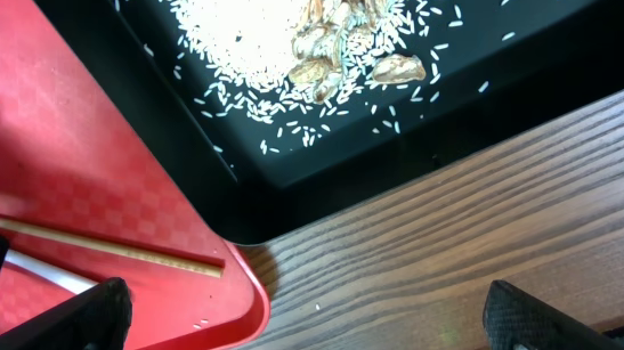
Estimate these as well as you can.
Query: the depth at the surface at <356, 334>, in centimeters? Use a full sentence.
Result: Measured from the camera, the surface at <356, 334> is 29.7 centimeters away.
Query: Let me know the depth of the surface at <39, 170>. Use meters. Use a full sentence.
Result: Relative to the camera, the surface at <39, 170> sits at a depth of 0.253 meters.
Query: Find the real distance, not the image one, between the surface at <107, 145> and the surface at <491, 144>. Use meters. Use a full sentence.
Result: The direct distance between the surface at <107, 145> and the surface at <491, 144> works out to 0.228 meters.
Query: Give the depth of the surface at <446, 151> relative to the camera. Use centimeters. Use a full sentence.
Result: Along the camera's viewing axis, the surface at <446, 151> is 19.1 centimeters out.
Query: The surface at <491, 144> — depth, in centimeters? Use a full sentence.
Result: From the lens, the surface at <491, 144> is about 17.8 centimeters away.
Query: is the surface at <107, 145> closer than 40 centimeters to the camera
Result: yes
